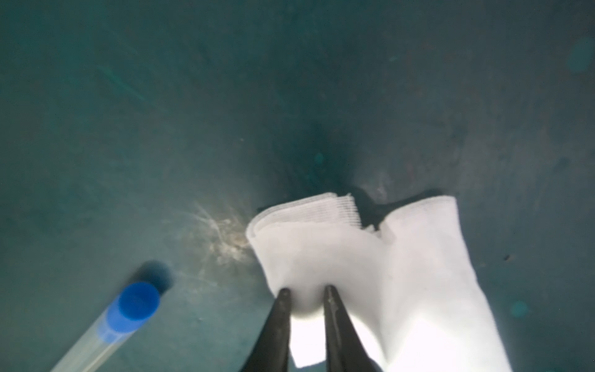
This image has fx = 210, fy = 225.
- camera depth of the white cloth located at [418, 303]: 8 cm
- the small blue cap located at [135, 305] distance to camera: 9 cm
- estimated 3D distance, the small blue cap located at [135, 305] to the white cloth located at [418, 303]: 12 cm
